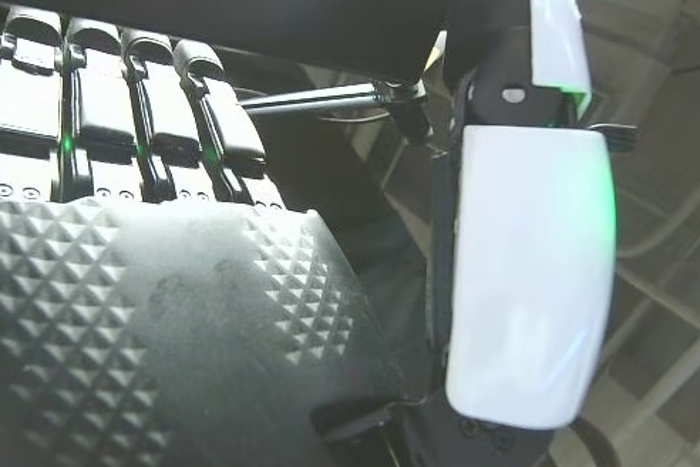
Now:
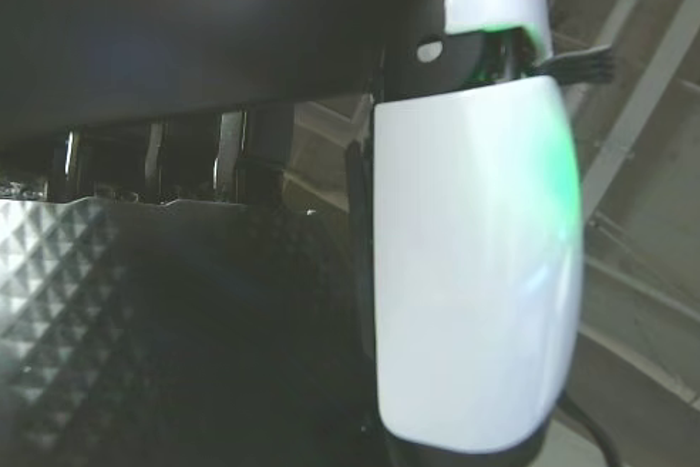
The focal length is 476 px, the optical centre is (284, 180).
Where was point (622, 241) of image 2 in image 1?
out of view
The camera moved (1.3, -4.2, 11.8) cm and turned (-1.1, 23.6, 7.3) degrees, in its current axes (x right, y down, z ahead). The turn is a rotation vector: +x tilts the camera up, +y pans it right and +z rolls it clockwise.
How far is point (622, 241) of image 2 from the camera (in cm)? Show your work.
Same point in image 1: out of view, so can't triangulate
Depth by eye ~ 210.3 cm
